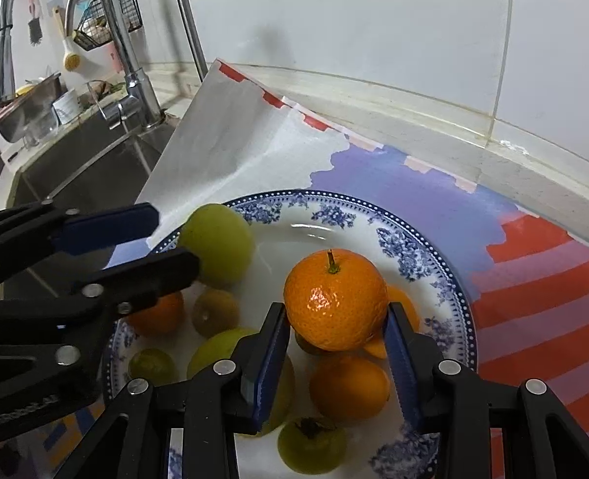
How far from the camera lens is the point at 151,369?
137 millimetres

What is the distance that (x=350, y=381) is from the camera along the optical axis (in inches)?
4.50

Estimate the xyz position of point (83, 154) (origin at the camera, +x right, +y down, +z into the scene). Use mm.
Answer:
(-432, -162, 481)

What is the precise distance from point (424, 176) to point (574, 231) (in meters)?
0.13

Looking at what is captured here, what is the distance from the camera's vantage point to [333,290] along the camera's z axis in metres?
0.10

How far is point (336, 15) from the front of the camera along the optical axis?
200 millimetres

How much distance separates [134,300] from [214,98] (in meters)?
0.20

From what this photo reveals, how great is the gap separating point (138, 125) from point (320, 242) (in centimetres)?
44.4

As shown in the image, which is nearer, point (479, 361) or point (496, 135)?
point (479, 361)

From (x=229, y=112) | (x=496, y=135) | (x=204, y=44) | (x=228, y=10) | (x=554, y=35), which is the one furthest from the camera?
(x=204, y=44)

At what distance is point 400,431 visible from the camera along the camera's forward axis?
110mm

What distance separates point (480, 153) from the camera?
17.9cm

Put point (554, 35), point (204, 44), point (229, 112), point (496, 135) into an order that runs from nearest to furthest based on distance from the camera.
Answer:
point (554, 35), point (496, 135), point (229, 112), point (204, 44)

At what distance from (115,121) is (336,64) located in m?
0.37

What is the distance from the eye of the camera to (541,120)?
0.14 metres

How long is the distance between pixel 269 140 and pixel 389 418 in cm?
25.2

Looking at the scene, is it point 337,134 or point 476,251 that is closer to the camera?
point 476,251

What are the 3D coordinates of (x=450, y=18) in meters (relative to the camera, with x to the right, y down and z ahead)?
(0.097, -0.147, 0.139)

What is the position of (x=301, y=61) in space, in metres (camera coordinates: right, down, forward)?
(0.002, -0.178, 0.266)

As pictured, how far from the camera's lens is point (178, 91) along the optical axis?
485mm

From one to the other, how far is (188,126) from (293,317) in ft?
0.67

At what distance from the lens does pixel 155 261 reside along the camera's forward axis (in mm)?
112

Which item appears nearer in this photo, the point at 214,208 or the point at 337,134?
the point at 214,208
